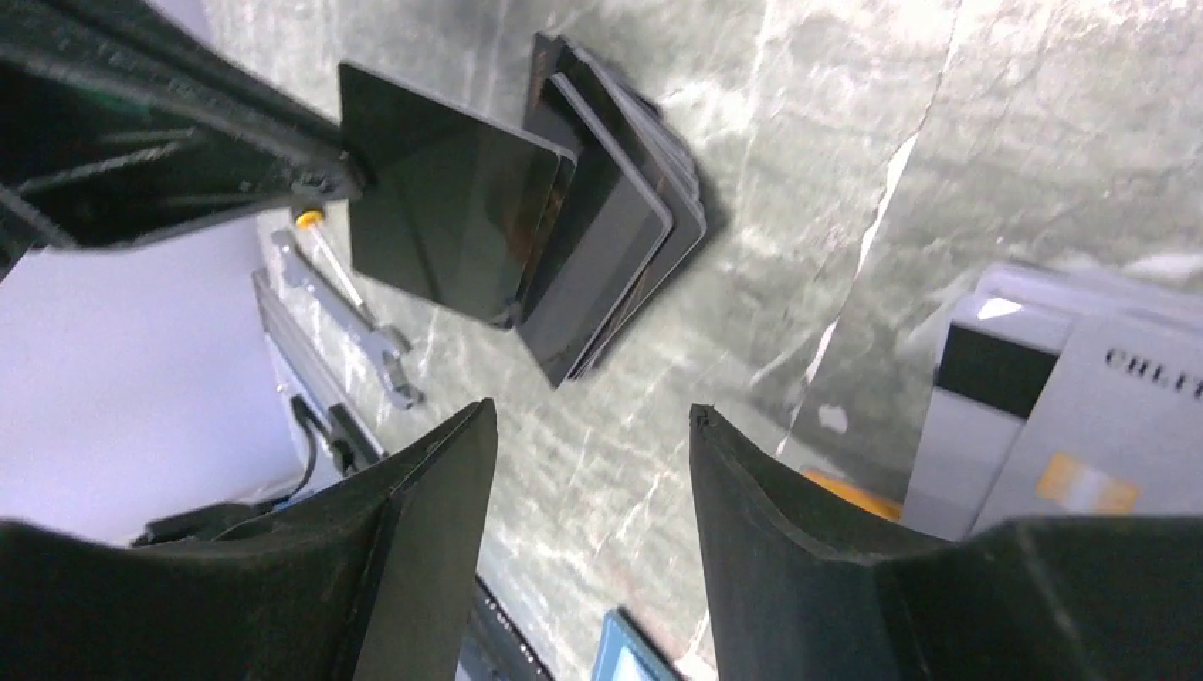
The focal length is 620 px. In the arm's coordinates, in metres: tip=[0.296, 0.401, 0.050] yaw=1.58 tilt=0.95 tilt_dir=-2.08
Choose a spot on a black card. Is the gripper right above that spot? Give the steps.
Black card: pixel (448, 206)
Spot straight below the gripper: (690, 370)
Offset right in the picture ≈ -0.056 m
Offset up in the picture ≈ 0.041 m
Picture right, in the arm's axes = (cos(yaw), sin(yaw)) = (cos(1.58), sin(1.58)) = (-0.009, 1.000)
Picture up, in the arm's axes = (-sin(yaw), cos(yaw)) = (-1.000, -0.009)
Move = offset right · picture right + offset up · picture up = -0.056 · (-0.009, 1.000) + 0.041 · (-1.000, -0.009) = (-0.040, -0.056) m
Target = tip + move = (0.296, 0.401) + (-0.040, -0.056) = (0.256, 0.345) m
Distance to move = √((-0.040)² + (-0.056)²) = 0.069 m
Lined up (within 0.02 m)? 0.069 ≥ 0.02, so no
